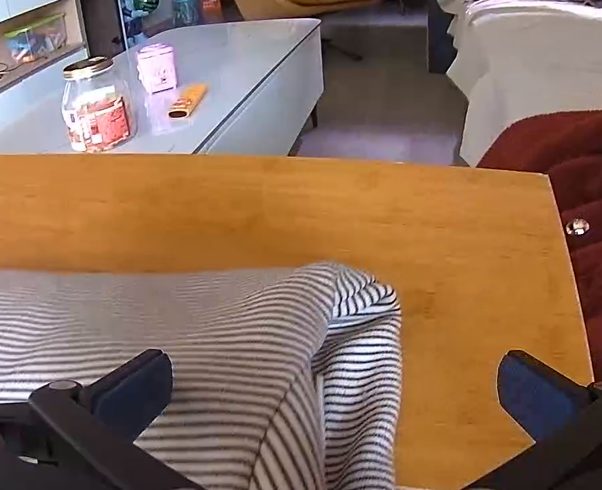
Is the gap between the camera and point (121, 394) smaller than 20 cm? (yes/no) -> yes
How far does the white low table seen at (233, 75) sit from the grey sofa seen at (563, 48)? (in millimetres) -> about 744 mm
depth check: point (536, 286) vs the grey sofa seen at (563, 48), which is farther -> the grey sofa seen at (563, 48)
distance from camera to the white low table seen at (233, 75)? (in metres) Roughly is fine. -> about 1.04 m
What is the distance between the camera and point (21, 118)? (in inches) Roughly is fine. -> about 40 in
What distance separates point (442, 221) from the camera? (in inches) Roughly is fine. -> about 12 in
